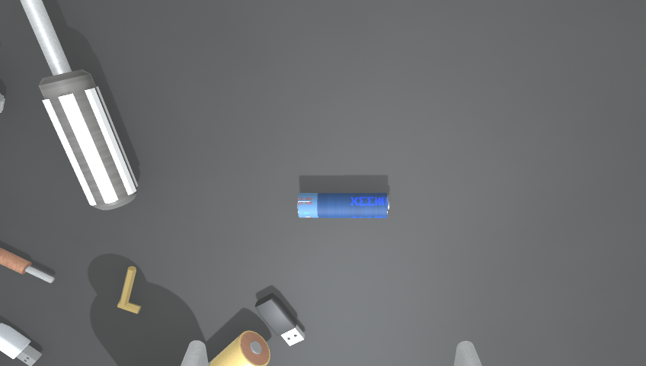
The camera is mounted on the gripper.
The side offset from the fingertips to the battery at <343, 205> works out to 0.007m right.
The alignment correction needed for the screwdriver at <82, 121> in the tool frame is 0.125m left and 0.045m up.
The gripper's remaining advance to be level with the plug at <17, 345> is 0.121m.
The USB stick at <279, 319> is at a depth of 0.269m.
